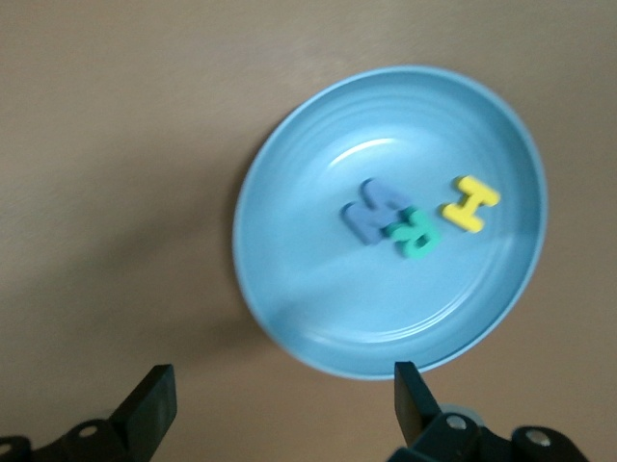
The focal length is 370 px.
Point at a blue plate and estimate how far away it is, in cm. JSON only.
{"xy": [352, 307], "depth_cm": 25.7}
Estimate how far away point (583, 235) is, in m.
0.278
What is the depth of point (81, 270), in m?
0.228
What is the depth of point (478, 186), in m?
0.241
